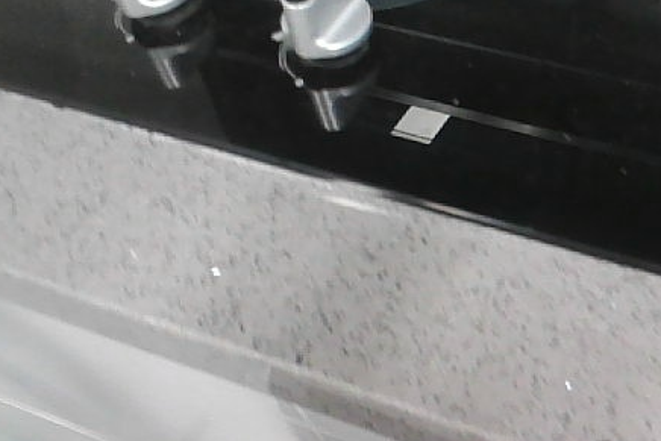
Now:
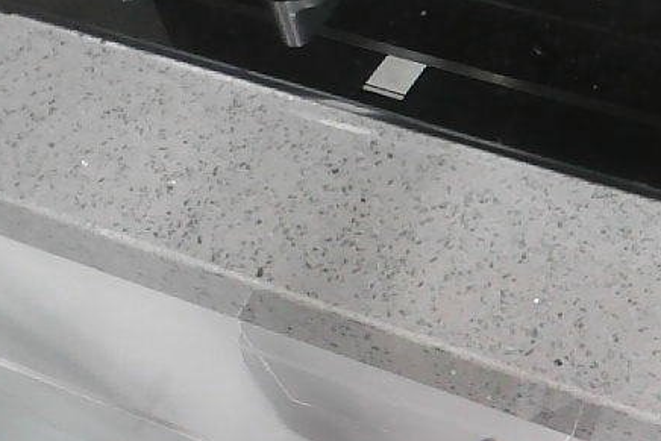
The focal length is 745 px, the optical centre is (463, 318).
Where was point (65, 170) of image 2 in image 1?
[115, 260]
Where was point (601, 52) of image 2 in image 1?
[627, 134]
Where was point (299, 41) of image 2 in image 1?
[337, 125]
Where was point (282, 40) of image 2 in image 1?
[321, 125]
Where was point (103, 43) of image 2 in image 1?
[151, 135]
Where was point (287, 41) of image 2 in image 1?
[325, 127]
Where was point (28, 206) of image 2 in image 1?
[80, 296]
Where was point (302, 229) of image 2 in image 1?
[339, 315]
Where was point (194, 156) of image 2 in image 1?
[237, 245]
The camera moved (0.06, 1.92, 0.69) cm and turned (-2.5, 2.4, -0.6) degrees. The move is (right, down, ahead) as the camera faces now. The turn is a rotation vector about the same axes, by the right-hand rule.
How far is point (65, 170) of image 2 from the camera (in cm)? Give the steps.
Same point in image 1: (115, 260)
Lens distortion: small
Without the rotation = (115, 260) rotated by (2.5, -2.4, 0.6) degrees = (75, 222)
Shift in y = 222 - 170 = 52 px
Pixels from centre = 222 - 318 = -96 px
Depth = (focal length * move down - pixels from centre * move ahead) / shift = (745 * 1.92 - (-96) * 0.69) / 52 = (1430.4 - (-66.24)) / 52 = 1496.64 / 52 = 28.8 cm
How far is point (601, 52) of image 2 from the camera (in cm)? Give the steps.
Same point in image 1: (627, 134)
Lens distortion: small
Without the rotation = (627, 134) rotated by (2.5, -2.4, 0.6) degrees = (598, 102)
Shift in y = 102 - 52 = 50 px
Pixels from centre = 102 - 318 = -216 px
Depth = (focal length * move down - pixels from centre * move ahead) / shift = (745 * 1.92 - (-216) * 0.69) / 50 = (1430.4 - (-149.04)) / 50 = 1579.44 / 50 = 31.6 cm
